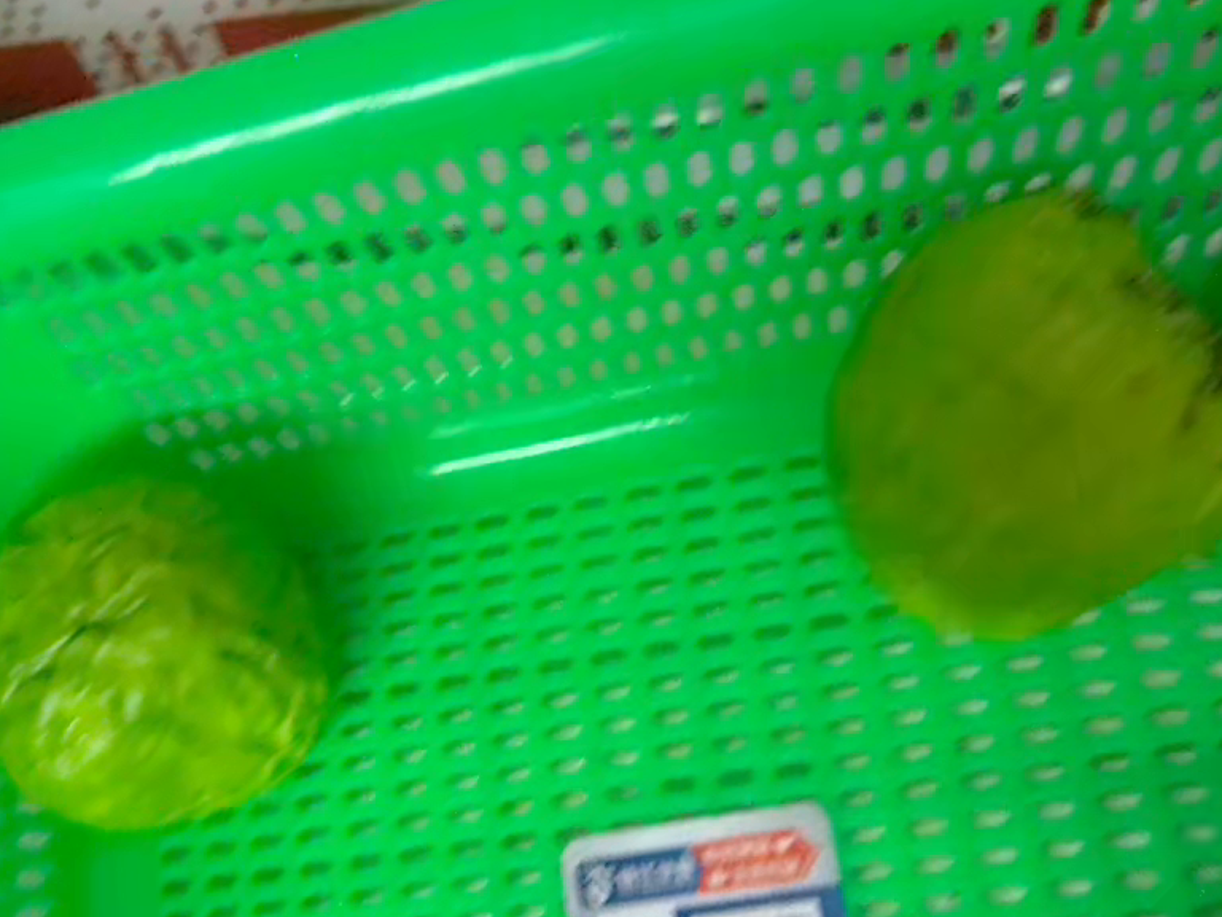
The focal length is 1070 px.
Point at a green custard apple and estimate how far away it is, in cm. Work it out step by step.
Position in the image: (1049, 409)
Opposite edges: (892, 279), (1157, 571)
Size in the image = sqrt((1157 - 892)**2 + (571 - 279)**2) = 394 px
Real size ~ 6.0 cm
Distance from the camera = focal length * real size / size in the image = 1070 * 6.0 / 394 = 16.3 cm
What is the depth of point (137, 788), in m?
0.20
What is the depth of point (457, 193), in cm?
18.1
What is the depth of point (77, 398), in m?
0.22
